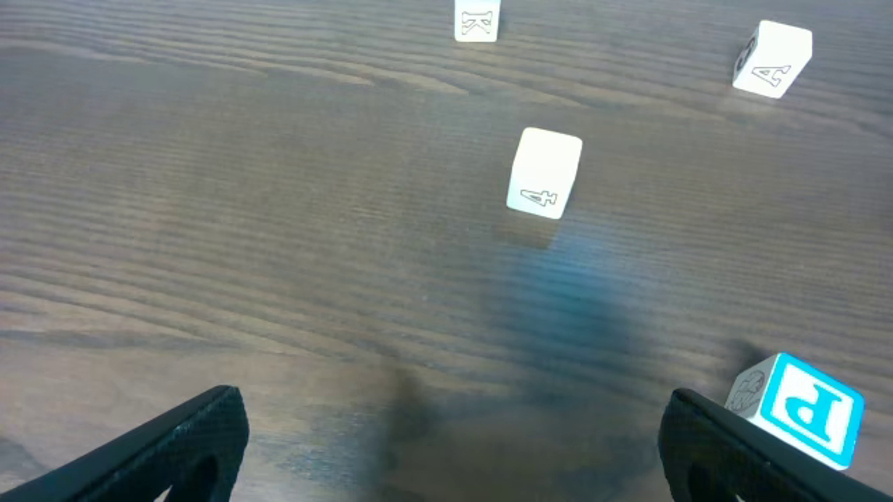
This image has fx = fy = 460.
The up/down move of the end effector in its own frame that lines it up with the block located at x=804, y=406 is 45 mm down.
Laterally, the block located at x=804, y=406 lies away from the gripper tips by 124 mm to the right.
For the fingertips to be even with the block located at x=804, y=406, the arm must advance 46 mm.
